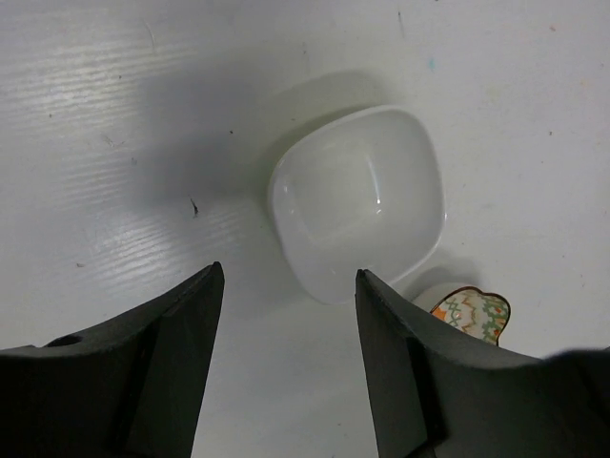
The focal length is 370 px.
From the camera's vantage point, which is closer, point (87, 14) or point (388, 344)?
point (388, 344)

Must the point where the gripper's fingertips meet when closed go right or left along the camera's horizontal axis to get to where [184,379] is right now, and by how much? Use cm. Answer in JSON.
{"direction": "left", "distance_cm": 2.8}

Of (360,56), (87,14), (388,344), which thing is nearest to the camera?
(388,344)

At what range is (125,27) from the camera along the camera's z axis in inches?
7.05

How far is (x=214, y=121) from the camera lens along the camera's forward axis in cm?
20.7

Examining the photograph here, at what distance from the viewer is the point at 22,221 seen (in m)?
0.190

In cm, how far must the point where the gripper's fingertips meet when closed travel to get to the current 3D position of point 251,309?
11.3

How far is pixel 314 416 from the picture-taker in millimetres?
305

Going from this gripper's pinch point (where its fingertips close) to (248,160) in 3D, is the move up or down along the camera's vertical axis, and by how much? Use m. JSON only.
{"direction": "up", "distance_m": 0.059}

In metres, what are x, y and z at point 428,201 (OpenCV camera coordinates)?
(0.092, -0.022, 0.275)

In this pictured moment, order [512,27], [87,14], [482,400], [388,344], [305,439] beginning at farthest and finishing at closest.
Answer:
[305,439] > [512,27] > [87,14] > [388,344] > [482,400]

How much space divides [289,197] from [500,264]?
0.681 ft

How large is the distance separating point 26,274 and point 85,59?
0.116m

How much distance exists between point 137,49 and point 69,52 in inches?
1.20

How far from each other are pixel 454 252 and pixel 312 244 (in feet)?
0.410

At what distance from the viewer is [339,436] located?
324 mm

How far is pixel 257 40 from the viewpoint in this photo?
20.1 centimetres

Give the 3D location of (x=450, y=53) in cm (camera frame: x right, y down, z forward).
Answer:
(9.6, -11.6, 24.2)

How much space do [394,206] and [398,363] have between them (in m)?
0.194

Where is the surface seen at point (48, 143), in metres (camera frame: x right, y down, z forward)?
(-0.127, -0.044, 0.183)

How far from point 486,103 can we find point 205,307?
24.5 cm

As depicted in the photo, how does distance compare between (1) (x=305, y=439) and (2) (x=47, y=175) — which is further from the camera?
(1) (x=305, y=439)

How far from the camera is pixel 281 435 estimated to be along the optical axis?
300mm

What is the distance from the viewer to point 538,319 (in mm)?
368

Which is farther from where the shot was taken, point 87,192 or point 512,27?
point 512,27

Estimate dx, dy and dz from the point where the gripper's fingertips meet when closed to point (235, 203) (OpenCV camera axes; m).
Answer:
(-0.035, -0.034, 0.076)

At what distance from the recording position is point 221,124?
20.9 cm
